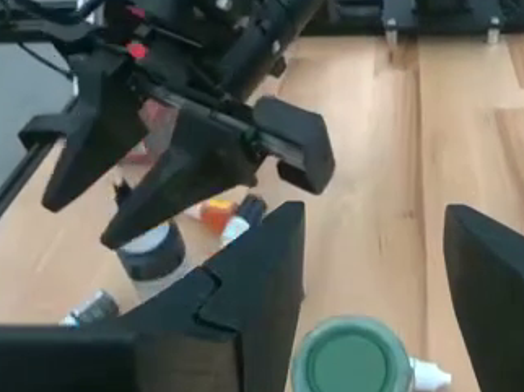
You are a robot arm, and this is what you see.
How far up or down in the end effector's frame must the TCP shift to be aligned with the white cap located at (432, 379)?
Down by 17.0 cm
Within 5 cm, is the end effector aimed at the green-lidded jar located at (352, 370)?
No
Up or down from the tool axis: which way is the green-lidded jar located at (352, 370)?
Down
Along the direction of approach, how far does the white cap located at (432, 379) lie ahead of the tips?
12.4 cm
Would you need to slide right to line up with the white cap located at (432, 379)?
Yes
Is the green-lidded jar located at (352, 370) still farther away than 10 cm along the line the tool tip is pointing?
No
